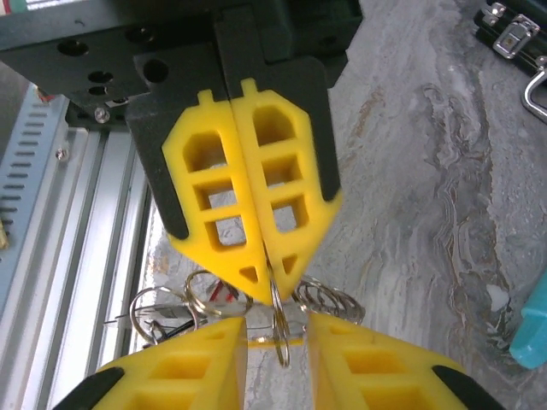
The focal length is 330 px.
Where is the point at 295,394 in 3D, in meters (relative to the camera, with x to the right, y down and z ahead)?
(0.015, 0.137, 0.240)

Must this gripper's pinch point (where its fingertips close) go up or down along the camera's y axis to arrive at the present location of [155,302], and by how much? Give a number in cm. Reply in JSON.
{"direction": "down", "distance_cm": 4.1}

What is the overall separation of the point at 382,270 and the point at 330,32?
21.6 centimetres

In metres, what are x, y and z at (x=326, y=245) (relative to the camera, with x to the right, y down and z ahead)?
(0.044, 0.034, 0.284)

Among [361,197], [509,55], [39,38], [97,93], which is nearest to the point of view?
[39,38]

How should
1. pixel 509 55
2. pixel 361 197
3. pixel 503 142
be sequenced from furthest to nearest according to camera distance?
pixel 509 55 > pixel 503 142 > pixel 361 197

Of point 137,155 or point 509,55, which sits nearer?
point 137,155

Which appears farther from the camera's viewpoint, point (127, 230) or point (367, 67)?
point (367, 67)

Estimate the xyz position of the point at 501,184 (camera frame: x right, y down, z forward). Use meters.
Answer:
(0.217, -0.020, 0.316)

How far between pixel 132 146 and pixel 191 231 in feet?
0.838

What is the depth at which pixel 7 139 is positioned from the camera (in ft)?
1.010

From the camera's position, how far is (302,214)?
0.100m

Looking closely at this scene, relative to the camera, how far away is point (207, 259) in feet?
0.310

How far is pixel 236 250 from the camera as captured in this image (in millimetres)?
95

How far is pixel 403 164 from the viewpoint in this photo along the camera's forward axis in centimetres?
31.9

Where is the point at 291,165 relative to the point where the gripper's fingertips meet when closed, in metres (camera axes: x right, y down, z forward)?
(0.004, -0.047, 0.002)

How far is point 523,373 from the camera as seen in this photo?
9.97 inches

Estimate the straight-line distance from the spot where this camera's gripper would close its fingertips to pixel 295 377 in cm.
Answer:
17.7

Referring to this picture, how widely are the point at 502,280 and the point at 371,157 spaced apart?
154 millimetres

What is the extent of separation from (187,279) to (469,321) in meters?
0.227

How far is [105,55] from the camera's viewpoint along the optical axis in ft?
0.278

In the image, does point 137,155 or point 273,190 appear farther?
point 137,155

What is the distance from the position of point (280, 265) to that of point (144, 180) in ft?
0.784

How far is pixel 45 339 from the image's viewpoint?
0.246 m

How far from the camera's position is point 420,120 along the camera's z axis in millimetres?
340

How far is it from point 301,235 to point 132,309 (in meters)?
0.207

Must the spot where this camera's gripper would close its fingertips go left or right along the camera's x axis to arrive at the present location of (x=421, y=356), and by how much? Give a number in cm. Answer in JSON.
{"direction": "right", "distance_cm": 2.8}
